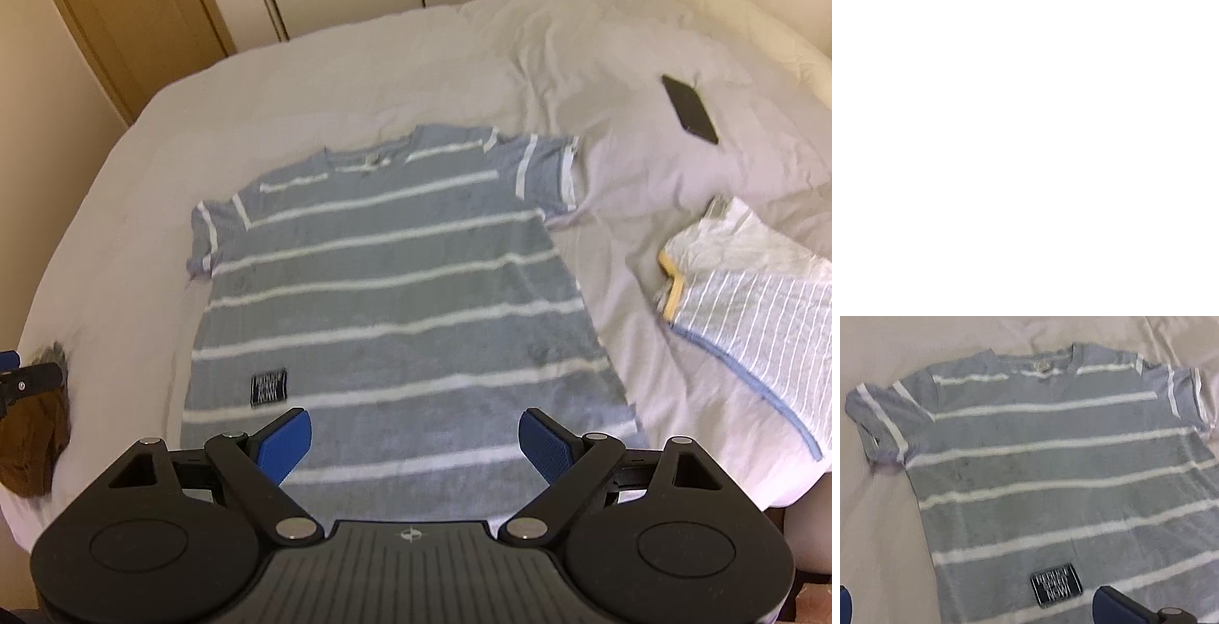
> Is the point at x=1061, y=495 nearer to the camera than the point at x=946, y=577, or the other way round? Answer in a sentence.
Weighing the point at x=946, y=577 against the point at x=1061, y=495 for camera distance, the nearer is the point at x=946, y=577.
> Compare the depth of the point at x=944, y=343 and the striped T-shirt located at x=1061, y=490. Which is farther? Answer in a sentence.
Looking at the point at x=944, y=343 and the striped T-shirt located at x=1061, y=490, the one further back is the point at x=944, y=343.
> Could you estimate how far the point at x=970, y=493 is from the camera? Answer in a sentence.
The point at x=970, y=493 sits 44.0 centimetres from the camera.
